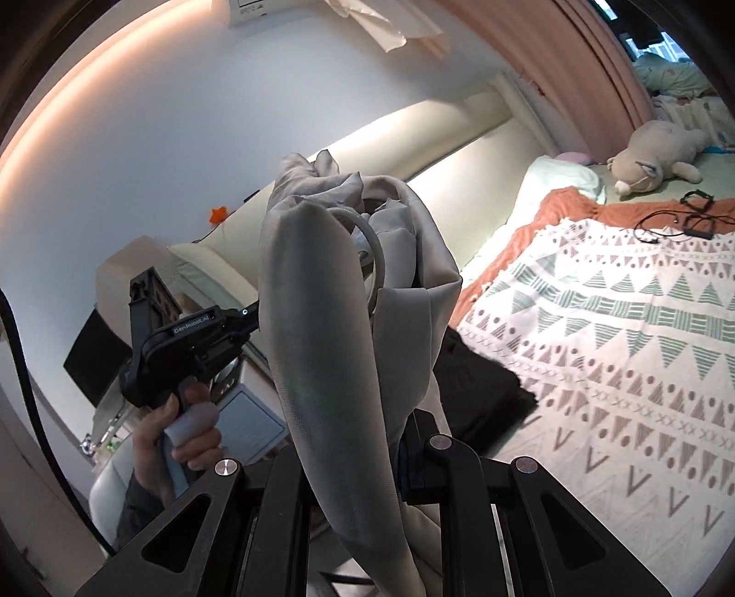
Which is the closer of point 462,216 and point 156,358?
point 156,358

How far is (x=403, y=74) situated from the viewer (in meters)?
0.956

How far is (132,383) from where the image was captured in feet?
0.582

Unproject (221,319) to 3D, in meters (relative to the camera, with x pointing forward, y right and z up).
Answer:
(0.215, -0.126, -0.003)

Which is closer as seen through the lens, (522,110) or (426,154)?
(426,154)

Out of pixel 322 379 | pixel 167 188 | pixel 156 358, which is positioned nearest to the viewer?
pixel 322 379

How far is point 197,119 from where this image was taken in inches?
28.24

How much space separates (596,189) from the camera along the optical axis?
77.9cm

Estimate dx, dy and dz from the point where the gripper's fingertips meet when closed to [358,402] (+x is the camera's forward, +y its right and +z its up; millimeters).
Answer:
(-68, -4, 17)

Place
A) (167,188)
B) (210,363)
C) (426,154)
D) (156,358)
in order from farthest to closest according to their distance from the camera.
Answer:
(426,154), (167,188), (210,363), (156,358)

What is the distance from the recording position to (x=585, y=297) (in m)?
0.532

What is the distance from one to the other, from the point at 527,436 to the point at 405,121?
1.104m

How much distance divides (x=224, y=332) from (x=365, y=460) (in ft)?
0.674

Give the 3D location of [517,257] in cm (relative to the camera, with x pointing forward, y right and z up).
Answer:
(71.6, 41.7, 16.6)

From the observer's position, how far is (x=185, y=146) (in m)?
0.727

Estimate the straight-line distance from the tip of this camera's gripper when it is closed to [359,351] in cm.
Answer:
7.2

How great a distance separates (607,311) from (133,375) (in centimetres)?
77.4

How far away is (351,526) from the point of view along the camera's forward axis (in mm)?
61

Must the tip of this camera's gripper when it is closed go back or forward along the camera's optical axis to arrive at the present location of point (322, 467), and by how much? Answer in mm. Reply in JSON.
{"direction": "back", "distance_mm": 69}

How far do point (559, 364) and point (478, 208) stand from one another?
28.21 inches

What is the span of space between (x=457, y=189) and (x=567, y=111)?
913mm

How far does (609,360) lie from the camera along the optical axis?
373 mm

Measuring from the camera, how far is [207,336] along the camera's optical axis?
0.211 metres

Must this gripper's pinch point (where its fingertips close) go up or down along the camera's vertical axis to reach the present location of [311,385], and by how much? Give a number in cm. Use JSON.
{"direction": "up", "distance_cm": 2.1}

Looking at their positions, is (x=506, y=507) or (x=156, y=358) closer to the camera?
(x=506, y=507)

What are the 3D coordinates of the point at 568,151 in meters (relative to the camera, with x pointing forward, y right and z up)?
(1.094, 1.111, 0.927)

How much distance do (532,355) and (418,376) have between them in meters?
0.549
